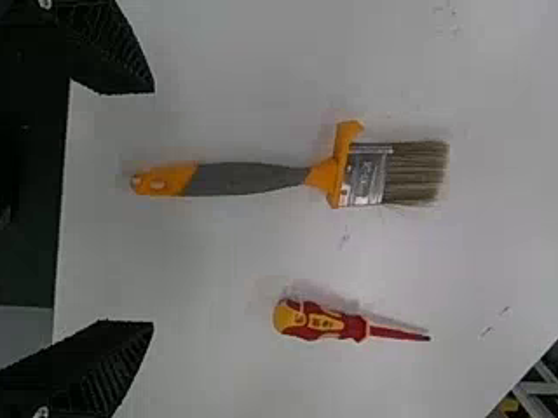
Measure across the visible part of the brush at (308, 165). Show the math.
Physical size ≈ 21.9 cm
Edge pixels: (138, 173), (446, 160)
Size in pixels = √((446 − 138)² + (173 − 160)²) = 308 px
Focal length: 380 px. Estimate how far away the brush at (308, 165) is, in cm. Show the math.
Depth = focal length × physical size ÷ size in pixels = 380 × 21.9 ÷ 308 = 27.0 cm
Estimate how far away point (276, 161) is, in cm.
27.0
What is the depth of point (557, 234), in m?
0.390
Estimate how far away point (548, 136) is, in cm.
31.8
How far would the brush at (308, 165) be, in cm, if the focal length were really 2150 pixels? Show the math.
Depth = focal length × physical size ÷ size in pixels = 2150 × 21.9 ÷ 308 = 152.9 cm
